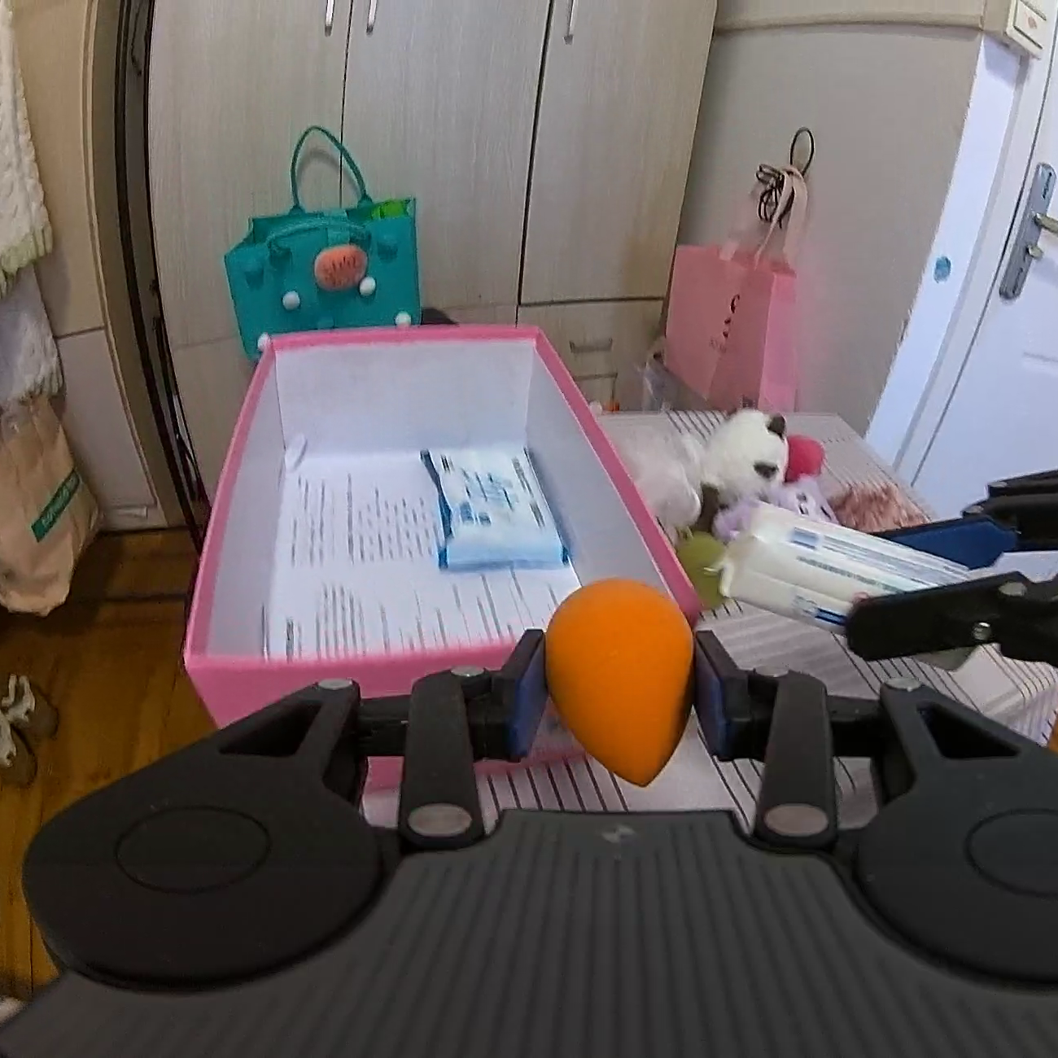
(1) To drag the pink box at (x=319, y=578) away from the centre of the photo, which way should it be pulled, right or left?
Solution: left
(2) Suppose the picture is rotated 270 degrees clockwise. Is the pink box at (x=319, y=578) then in the bottom or top half?
Solution: bottom
